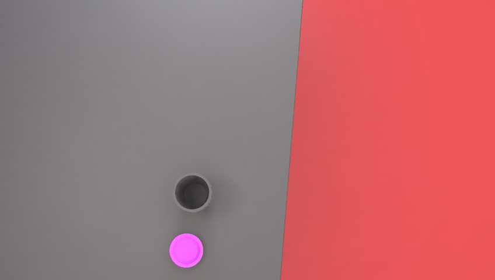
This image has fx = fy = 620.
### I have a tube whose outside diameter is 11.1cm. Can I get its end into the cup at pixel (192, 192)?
no

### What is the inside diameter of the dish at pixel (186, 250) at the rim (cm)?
4.5

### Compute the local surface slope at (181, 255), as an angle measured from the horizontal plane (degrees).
1

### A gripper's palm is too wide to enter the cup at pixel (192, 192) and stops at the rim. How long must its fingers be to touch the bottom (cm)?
6.8

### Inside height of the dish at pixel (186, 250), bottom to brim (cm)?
0.8

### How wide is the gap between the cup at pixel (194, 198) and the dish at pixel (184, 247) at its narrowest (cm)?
3.9

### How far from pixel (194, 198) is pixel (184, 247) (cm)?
8.1

